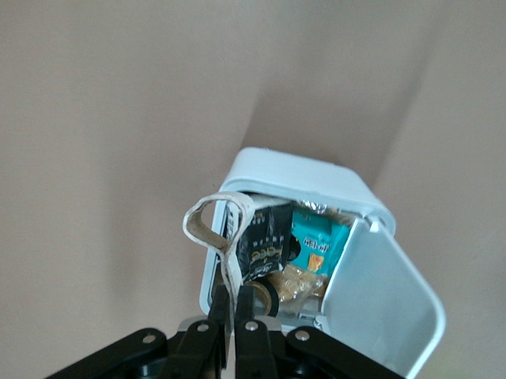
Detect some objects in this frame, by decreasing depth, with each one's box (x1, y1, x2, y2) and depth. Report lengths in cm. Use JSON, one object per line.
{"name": "clear plastic wrapper", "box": [267, 264, 327, 315], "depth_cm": 30.1}
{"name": "tape roll", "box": [245, 277, 279, 317], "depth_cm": 29.3}
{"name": "teal snack packet", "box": [291, 208, 350, 277], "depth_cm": 27.1}
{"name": "clear plastic wrapper", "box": [295, 201, 356, 227], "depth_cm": 27.1}
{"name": "black snack packet", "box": [225, 194, 293, 281], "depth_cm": 25.6}
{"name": "white plastic bin", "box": [200, 148, 445, 378], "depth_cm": 22.8}

